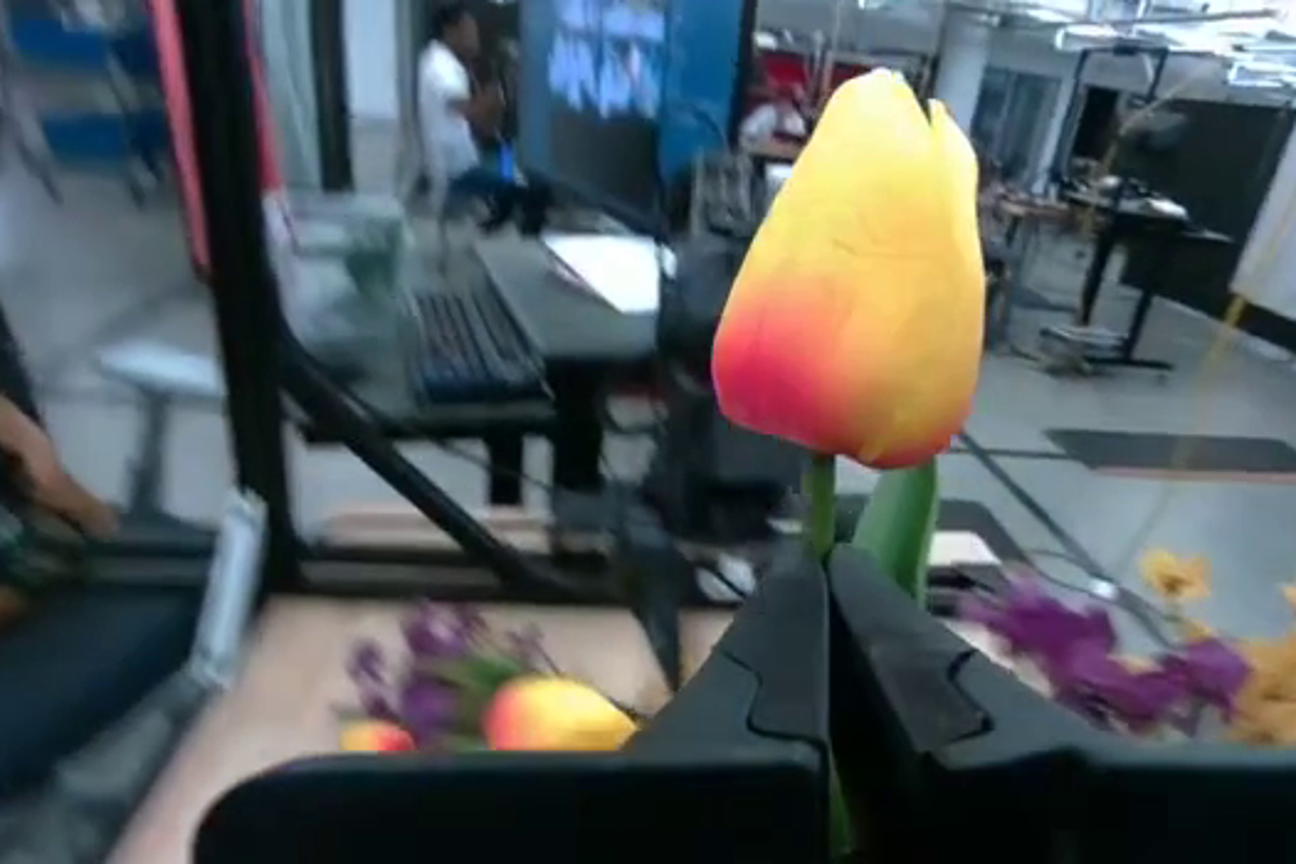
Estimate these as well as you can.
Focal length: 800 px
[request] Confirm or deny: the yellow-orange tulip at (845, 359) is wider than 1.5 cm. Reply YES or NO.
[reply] YES
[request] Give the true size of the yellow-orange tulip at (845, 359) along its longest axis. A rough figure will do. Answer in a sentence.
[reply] The maximum extent of the yellow-orange tulip at (845, 359) is roughly 5 cm.
